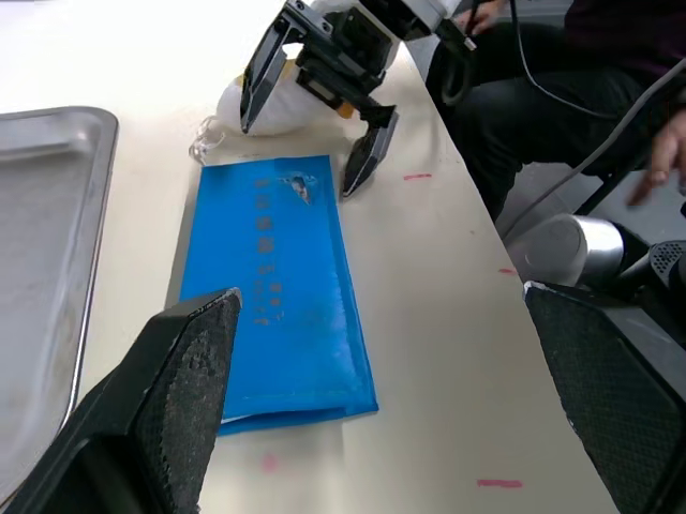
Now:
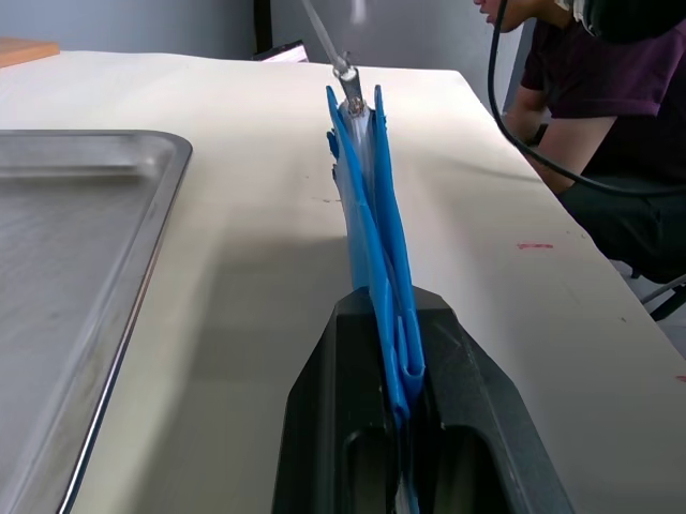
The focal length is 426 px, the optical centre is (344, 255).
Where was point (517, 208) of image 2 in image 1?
[408, 142]
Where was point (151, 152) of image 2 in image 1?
[81, 127]
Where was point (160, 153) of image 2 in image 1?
[89, 128]
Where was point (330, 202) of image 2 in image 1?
[248, 156]
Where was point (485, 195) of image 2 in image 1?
hidden
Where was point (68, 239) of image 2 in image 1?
[24, 220]
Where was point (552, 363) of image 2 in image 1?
[412, 273]
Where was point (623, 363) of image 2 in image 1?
[463, 266]
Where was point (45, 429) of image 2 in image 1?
[46, 368]
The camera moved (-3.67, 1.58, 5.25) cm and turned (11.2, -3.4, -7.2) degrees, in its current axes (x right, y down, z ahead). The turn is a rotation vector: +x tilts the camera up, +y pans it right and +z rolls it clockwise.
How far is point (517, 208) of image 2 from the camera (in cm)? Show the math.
Same point in image 1: (408, 142)
Lens distortion: small
With the camera's turn undone = (408, 142) rotated by (-11.2, 3.4, 7.2) degrees = (440, 237)
Parallax in x = 440 - 517 = -77 px
Pixels from centre = 440 - 344 = 96 px
Depth = (focal length * move right - pixels from centre * move ahead) / parallax = (426 * (-3.67) - 96 * 5.25) / (-77) = (-1563.42 - 504) / (-77) = -2067.42 / (-77) = 26.8 cm
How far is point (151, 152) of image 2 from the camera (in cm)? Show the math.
Same point in image 1: (81, 127)
Lens distortion: small
With the camera's turn undone = (81, 127) rotated by (-11.2, 3.4, 7.2) degrees = (137, 189)
Parallax in y = 189 - 152 = 37 px
Pixels from centre = 189 - 255 = -66 px
Depth = (focal length * move down - pixels from centre * move ahead) / parallax = (426 * 1.58 - (-66) * 5.25) / 37 = (673.08 - (-346.5)) / 37 = 1019.58 / 37 = 27.6 cm
